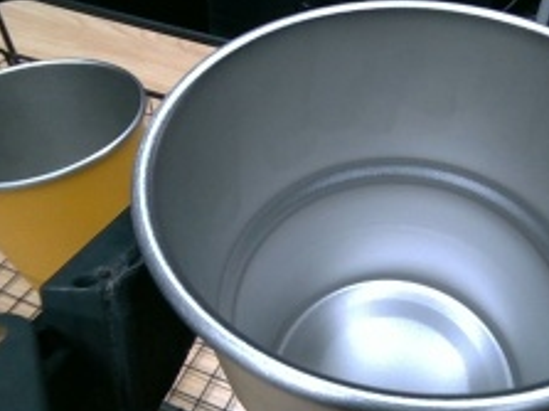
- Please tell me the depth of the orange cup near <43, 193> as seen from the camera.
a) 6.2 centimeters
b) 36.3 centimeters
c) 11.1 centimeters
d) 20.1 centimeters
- d
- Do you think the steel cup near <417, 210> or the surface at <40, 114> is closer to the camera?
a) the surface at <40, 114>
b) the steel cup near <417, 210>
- b
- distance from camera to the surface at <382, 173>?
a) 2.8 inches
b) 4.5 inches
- b
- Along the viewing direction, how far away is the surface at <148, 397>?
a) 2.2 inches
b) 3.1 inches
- b
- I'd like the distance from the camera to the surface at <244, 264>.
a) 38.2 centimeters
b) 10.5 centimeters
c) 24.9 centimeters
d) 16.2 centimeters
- b
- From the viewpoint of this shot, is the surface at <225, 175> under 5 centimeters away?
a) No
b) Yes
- a
